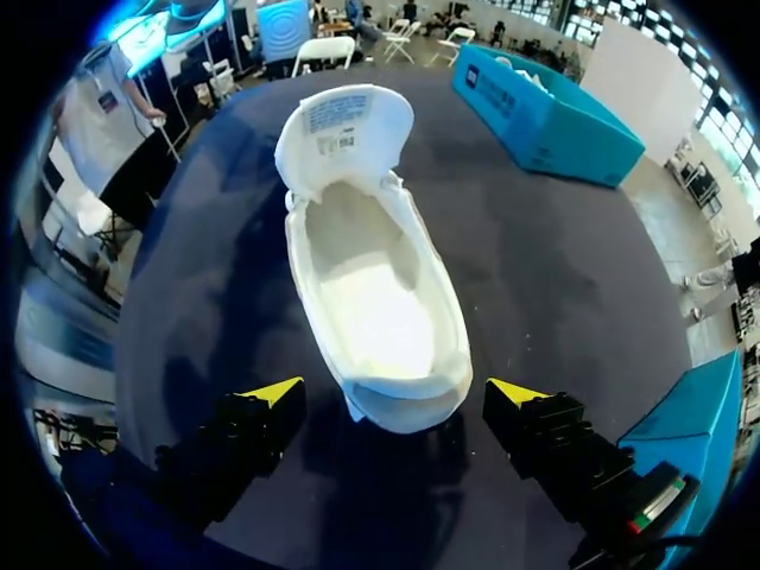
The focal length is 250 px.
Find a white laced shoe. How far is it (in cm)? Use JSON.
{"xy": [374, 298], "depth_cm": 21.3}
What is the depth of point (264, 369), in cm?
19.4
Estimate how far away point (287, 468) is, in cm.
16.0
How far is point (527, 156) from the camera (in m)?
0.307
